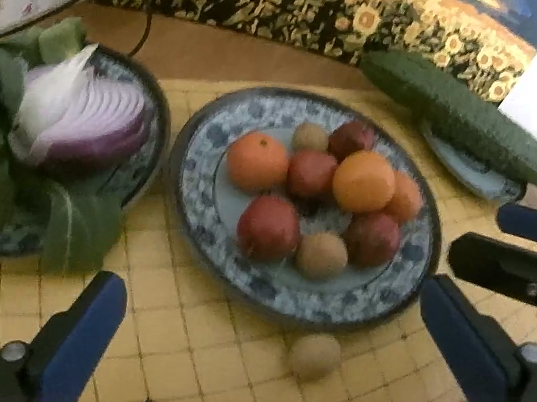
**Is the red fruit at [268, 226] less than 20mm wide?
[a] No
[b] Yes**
a

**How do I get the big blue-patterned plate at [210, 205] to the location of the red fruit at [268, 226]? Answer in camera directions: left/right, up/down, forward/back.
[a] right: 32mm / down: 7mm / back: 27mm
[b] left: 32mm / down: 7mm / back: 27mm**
a

